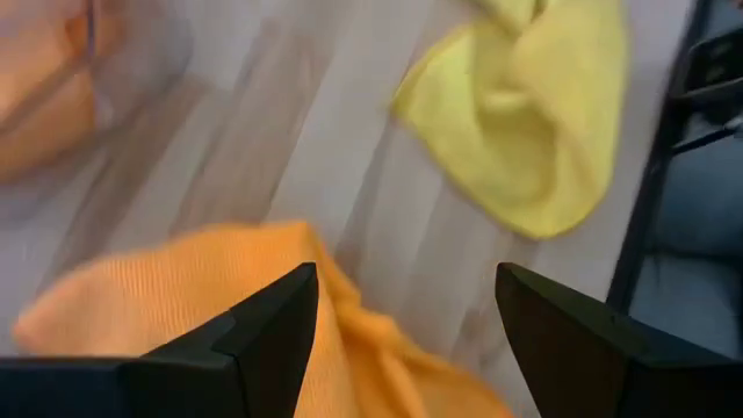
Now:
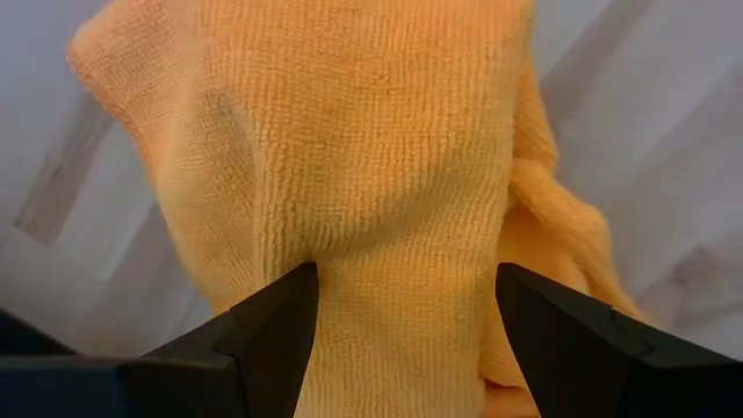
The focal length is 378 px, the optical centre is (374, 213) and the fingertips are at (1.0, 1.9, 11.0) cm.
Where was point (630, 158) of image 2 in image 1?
[404, 273]
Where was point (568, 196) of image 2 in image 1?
[371, 315]
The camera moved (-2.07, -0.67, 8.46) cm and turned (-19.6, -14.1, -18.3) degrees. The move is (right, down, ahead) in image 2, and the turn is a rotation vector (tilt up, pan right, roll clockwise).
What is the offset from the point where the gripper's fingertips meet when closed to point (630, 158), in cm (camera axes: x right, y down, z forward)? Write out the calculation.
In image 1: (404, 273)
Lens distortion: small
With the camera's turn undone = (404, 273) rotated by (19.6, 14.1, 18.3) degrees = (500, 166)
Disparity in x = 500 - 630 = -130 px
Pixels from centre = 500 - 374 = 126 px
Depth = (focal length * move right - pixels from centre * move ahead) / disparity = (378 * (-2.07) - 126 * 8.46) / (-130) = (-782.46 - 1065.96) / (-130) = -1848.42 / (-130) = 14.2 cm
Right of the camera: about 9.8 cm
Down from the camera: about -2.1 cm
Offset = (right, down, depth) - fingertips = (9.8, -2.1, 14.2) - (1.0, 1.9, 11.0) = (8.8, -4.0, 3.2) cm
Between the fingers? no
